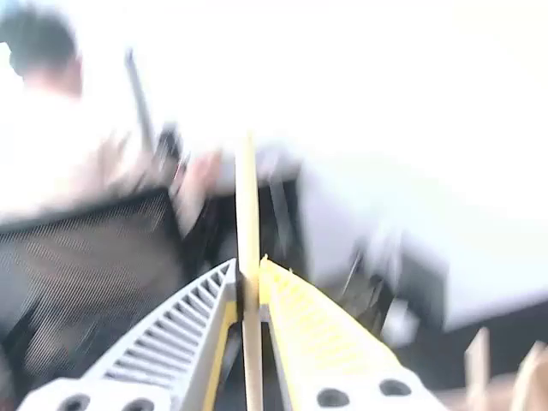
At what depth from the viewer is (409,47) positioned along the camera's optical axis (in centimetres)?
111.4

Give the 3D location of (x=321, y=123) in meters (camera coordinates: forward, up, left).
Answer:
(1.591, 0.316, -0.233)

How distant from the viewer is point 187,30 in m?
1.675

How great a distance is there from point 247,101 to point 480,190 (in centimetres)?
106.3

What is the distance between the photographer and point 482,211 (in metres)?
1.029

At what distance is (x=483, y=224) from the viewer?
1.041 meters

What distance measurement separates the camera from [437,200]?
1.177 meters

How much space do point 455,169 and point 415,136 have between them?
0.171 metres

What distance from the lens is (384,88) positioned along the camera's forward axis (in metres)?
1.259

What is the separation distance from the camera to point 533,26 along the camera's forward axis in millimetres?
764

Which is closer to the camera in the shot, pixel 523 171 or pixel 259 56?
pixel 523 171

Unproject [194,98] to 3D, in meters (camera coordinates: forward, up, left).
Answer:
(1.741, 0.460, 0.311)

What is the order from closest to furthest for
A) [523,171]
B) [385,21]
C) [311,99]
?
[523,171] → [385,21] → [311,99]

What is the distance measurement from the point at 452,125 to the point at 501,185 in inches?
7.97

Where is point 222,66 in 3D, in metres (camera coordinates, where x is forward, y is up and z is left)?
(1.717, 0.593, 0.186)

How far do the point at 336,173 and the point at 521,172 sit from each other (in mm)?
782

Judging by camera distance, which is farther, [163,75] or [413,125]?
[163,75]

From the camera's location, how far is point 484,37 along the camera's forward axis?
88.3 centimetres

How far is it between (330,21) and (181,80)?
0.692 m

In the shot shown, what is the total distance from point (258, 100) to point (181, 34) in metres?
0.425

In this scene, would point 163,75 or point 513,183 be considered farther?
point 163,75

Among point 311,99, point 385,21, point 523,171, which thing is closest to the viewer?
point 523,171

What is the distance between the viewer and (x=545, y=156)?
2.681ft
